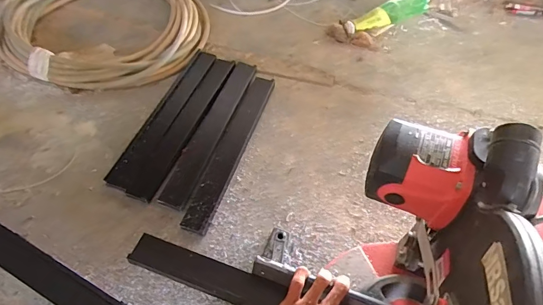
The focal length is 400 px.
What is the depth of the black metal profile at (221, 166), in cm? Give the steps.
Endpoints: (263, 78), (190, 232)
Real span ≈ 33.1 cm
Span in the image = √((263 − 190)² + (232 − 78)²) = 170 px
Depth = focal length × real span / span in the image = 400 × 33.1 / 170 = 77.9 cm
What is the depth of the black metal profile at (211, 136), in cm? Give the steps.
Endpoints: (249, 65), (168, 206)
Real span ≈ 32.9 cm
Span in the image = √((249 − 168)² + (206 − 65)²) = 163 px
Depth = focal length × real span / span in the image = 400 × 32.9 / 163 = 80.7 cm
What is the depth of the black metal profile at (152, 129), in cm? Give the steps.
Endpoints: (207, 54), (112, 187)
Real span ≈ 33.8 cm
Span in the image = √((207 − 112)² + (187 − 54)²) = 163 px
Depth = focal length × real span / span in the image = 400 × 33.8 / 163 = 82.9 cm
